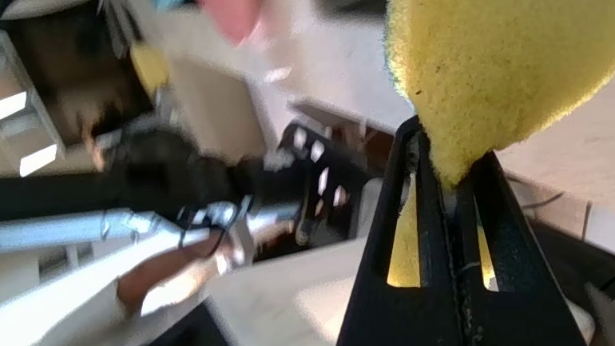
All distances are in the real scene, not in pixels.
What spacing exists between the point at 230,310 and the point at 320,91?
303 millimetres

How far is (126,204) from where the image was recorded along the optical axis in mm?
572

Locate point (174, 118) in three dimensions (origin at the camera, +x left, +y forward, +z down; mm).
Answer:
(379, 1573, -160)

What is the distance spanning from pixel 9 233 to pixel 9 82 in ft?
3.67

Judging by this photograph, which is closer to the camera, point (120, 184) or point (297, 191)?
point (120, 184)

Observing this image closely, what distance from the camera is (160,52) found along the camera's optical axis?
1.47 metres

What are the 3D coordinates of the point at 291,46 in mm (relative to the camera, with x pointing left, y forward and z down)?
(18, 622, -151)

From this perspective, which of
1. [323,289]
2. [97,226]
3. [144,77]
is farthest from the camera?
[144,77]

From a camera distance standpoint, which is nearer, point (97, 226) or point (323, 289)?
point (323, 289)

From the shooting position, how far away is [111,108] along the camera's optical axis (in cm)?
160.1

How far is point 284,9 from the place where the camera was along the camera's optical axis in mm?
593

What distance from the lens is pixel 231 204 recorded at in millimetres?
651

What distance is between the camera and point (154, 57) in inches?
58.82

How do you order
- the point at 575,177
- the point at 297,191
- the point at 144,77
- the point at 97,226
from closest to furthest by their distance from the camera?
the point at 575,177, the point at 97,226, the point at 297,191, the point at 144,77

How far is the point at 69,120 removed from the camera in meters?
1.57

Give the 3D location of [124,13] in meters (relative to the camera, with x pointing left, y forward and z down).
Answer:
(0.476, 1.435, -0.422)

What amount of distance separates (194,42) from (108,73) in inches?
24.28

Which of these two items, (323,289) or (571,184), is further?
(323,289)

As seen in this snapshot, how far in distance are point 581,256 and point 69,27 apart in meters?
1.42

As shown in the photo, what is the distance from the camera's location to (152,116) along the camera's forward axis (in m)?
1.64

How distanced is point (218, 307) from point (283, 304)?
0.04m

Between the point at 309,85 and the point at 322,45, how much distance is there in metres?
0.08

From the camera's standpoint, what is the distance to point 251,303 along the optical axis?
374 mm
